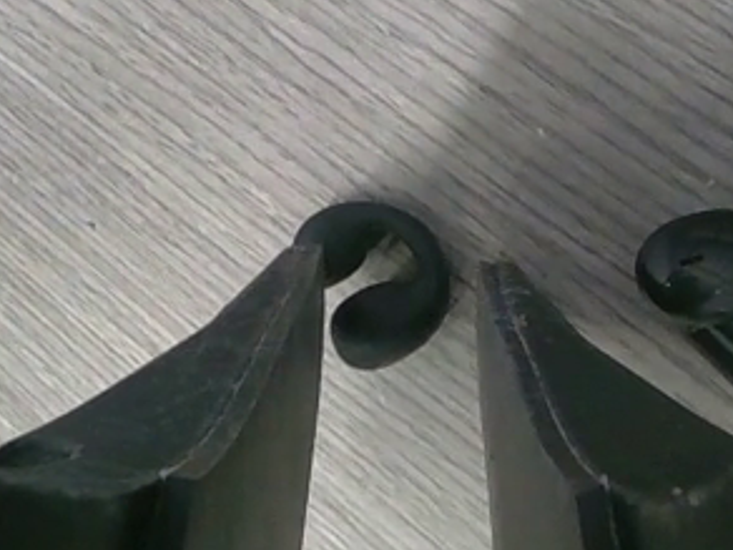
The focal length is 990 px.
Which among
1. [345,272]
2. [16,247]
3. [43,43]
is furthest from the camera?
[16,247]

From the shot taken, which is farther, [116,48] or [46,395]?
[46,395]

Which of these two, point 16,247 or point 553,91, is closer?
point 553,91

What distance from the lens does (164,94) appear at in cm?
17.3

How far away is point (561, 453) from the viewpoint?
7.7 centimetres

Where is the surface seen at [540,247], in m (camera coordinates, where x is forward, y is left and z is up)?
(0.147, -0.026, 0.004)

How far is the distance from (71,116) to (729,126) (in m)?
0.119

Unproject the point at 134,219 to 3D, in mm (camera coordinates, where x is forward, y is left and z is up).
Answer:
(185, 43, 11)

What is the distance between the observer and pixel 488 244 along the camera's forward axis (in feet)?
0.495

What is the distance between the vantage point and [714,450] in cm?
7.7

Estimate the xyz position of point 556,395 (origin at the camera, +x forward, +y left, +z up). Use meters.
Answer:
(0.092, -0.018, -0.011)

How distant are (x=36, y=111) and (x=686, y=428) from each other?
0.146 m

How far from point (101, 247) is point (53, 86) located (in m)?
0.032

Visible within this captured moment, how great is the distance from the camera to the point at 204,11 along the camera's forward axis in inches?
6.42

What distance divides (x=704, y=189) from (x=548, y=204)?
2.3 centimetres

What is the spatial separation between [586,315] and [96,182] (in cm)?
9.6

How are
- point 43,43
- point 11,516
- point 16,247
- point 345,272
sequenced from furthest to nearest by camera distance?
point 16,247, point 43,43, point 345,272, point 11,516

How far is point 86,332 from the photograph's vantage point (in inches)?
7.91

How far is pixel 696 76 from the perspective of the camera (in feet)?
0.418

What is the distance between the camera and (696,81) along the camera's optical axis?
0.128 metres

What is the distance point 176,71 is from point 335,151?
0.110 ft

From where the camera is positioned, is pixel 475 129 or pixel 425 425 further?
pixel 425 425

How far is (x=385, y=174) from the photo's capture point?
6.13 inches
